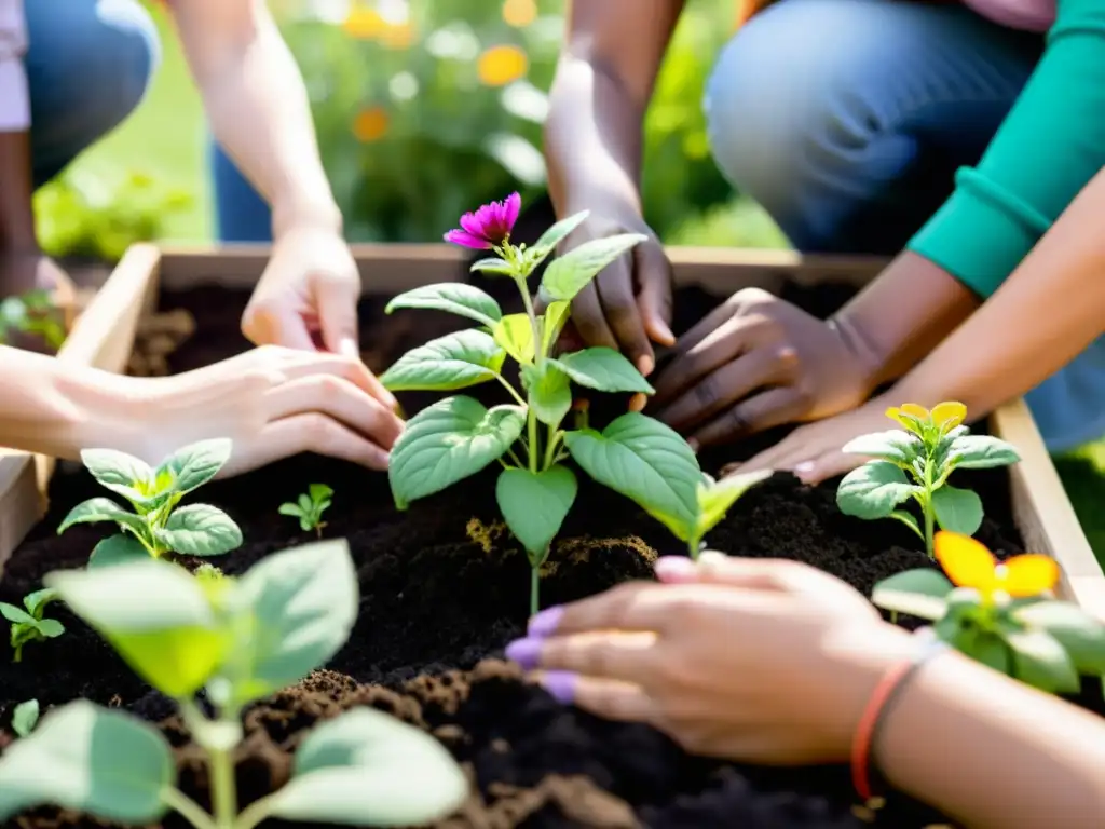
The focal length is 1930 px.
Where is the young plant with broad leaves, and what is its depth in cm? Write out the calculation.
Position in the image: (537, 399)
Opposite edges: (454, 230), (537, 605)
Apparent span = √((537 - 454)² + (605 - 230)²) = 384 px
Actual span ≈ 17.1 cm
Depth = focal length · actual span / apparent span = 1930 · 17.1 / 384 = 85.9 cm
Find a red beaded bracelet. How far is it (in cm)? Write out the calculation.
Position in the image: (883, 709)
Opposite edges: (853, 783), (927, 628)
Apparent span = √((927 - 853)² + (783 - 628)²) = 172 px
Actual span ≈ 6.3 cm
Depth = focal length · actual span / apparent span = 1930 · 6.3 / 172 = 70.7 cm
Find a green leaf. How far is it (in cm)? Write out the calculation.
Position in the image: (149, 619)
Opposite edges: (63, 570), (216, 665)
Apparent span = √((216 - 63)² + (665 - 570)²) = 180 px
Actual span ≈ 5.7 cm
Depth = focal length · actual span / apparent span = 1930 · 5.7 / 180 = 61.1 cm
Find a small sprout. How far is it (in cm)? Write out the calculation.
Position in the image: (157, 505)
Opposite edges: (66, 516), (221, 510)
Apparent span = √((221 - 66)² + (516 - 510)²) = 155 px
Actual span ≈ 7.0 cm
Depth = focal length · actual span / apparent span = 1930 · 7.0 / 155 = 87.2 cm
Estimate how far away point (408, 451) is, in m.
0.85
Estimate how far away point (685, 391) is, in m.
1.03
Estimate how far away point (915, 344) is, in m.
1.10
